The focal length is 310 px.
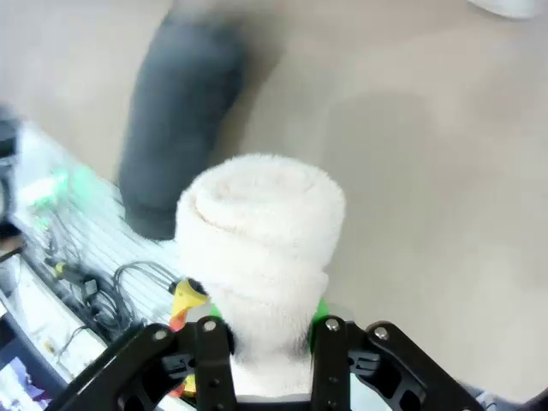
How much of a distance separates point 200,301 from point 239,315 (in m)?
0.392

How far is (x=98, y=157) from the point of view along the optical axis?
0.332 metres

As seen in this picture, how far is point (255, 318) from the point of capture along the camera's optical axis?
0.110 m

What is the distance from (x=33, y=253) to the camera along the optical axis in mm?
715

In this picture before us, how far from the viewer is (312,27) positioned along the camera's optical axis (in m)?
0.214

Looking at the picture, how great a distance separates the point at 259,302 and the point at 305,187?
45mm

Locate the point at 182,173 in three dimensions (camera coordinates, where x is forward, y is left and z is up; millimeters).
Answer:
(228, 70, 29)

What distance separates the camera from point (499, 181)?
20.3 cm

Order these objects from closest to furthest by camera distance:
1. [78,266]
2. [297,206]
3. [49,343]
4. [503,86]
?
[297,206], [503,86], [78,266], [49,343]

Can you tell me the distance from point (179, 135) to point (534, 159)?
27.9cm

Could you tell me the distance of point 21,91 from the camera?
358 mm

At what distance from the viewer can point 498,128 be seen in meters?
0.191

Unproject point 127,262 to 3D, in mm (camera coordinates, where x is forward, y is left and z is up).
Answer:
(584, 302, -104)

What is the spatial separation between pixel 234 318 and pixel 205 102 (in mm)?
151

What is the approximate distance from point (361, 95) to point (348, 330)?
17.9 centimetres

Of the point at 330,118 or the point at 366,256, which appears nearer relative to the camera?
the point at 330,118

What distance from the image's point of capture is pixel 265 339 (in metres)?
0.114

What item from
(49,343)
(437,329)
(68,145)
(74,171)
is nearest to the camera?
(437,329)

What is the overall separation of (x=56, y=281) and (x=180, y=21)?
2.702 feet

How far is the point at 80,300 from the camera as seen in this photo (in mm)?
671

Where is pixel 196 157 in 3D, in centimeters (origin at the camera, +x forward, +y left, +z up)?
(22.8, 5.9, 4.0)

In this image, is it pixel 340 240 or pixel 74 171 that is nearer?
pixel 340 240

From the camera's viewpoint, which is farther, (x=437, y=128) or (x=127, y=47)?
(x=127, y=47)
